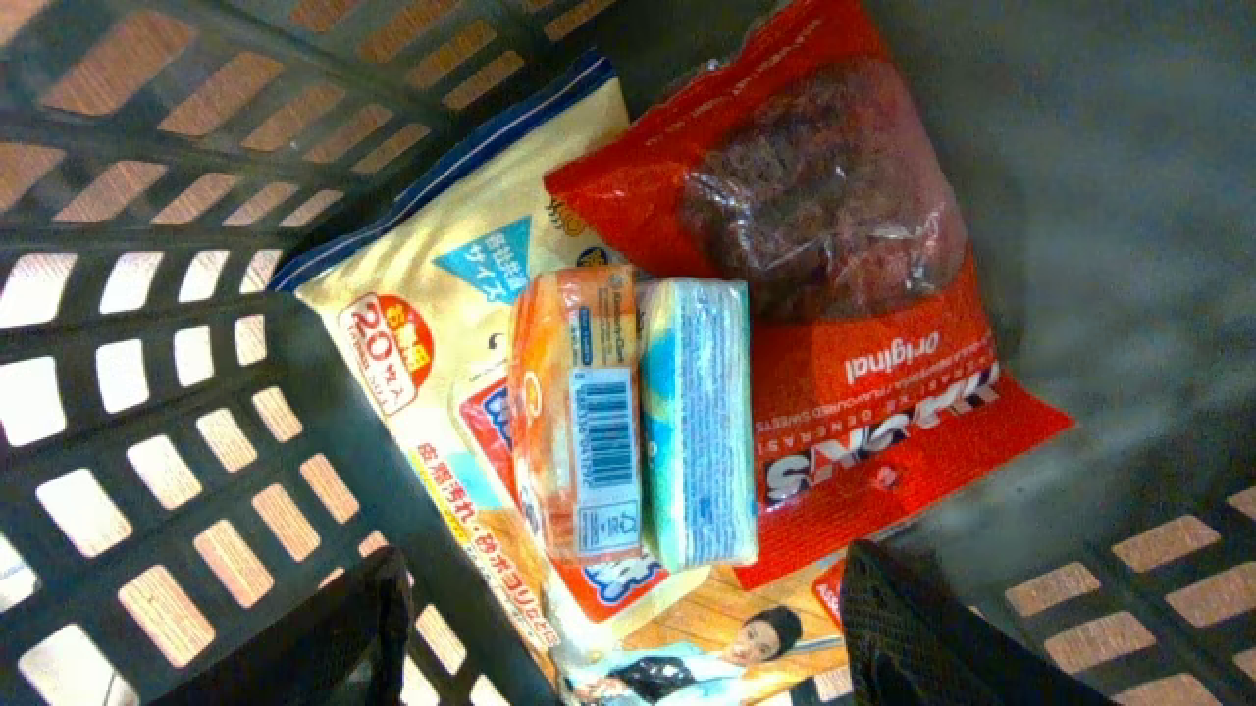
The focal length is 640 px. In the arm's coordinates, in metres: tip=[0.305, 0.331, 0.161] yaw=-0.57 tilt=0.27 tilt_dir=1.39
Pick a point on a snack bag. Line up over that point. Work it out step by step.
Snack bag: pixel (770, 185)
Going straight down, the gripper lands at: (671, 366)
Offset right in the image ≈ 0.028 m
Offset up in the image ≈ 0.063 m
Image right, in the arm's axes = (cos(yaw), sin(yaw)) = (cos(-0.57), sin(-0.57)) = (0.842, -0.540)
Image up, in the arm's axes = (-sin(yaw), cos(yaw)) = (0.540, 0.842)
Move = offset right * image right + offset up * image up = 0.028 * (0.842, -0.540) + 0.063 * (0.540, 0.842) = (0.058, 0.038) m
Target = tip + move = (0.305, 0.331) + (0.058, 0.038) = (0.363, 0.369) m
Length of the move = sqrt(0.058^2 + 0.038^2) = 0.069 m
Already lined up (within 0.02 m)? 0.069 >= 0.02, so no
